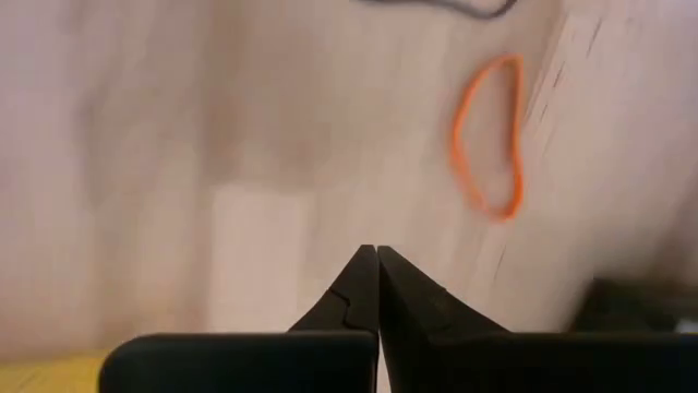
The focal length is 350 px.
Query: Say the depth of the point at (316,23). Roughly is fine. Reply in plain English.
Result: About 5 inches.
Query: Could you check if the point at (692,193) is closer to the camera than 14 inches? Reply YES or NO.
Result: YES
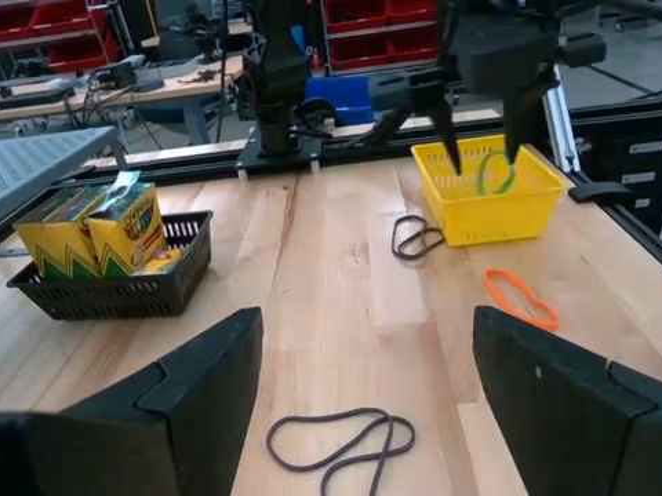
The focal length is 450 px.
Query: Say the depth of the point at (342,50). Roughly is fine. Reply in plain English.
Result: About 145 inches.
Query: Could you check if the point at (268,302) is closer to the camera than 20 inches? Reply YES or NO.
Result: YES
